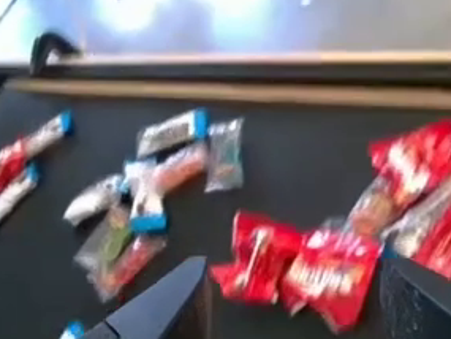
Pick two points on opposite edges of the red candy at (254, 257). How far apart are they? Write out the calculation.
True size ≈ 7.1 cm
Endpoints: (237, 299), (271, 221)
Apparent size = √((271 - 237)² + (299 - 221)²) = 85 px
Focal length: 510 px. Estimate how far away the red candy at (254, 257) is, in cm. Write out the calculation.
Depth = focal length · true size / apparent size = 510 · 7.1 / 85 = 42.6 cm
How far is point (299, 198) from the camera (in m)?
0.439
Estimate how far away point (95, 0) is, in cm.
267.7
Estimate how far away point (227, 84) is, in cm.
55.3
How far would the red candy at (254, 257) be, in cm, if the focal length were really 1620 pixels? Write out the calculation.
Depth = focal length · true size / apparent size = 1620 · 7.1 / 85 = 135.3 cm
